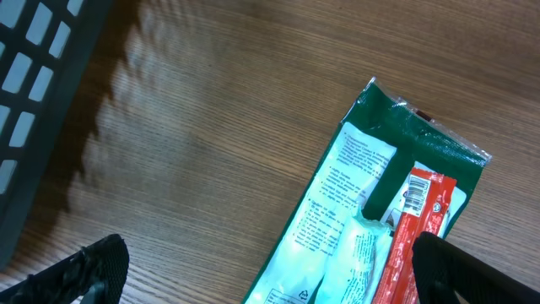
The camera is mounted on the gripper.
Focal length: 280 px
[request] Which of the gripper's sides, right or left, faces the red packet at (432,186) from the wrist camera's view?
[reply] right
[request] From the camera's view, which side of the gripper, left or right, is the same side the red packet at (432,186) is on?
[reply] right
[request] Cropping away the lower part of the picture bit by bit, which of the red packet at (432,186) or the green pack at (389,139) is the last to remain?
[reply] the green pack
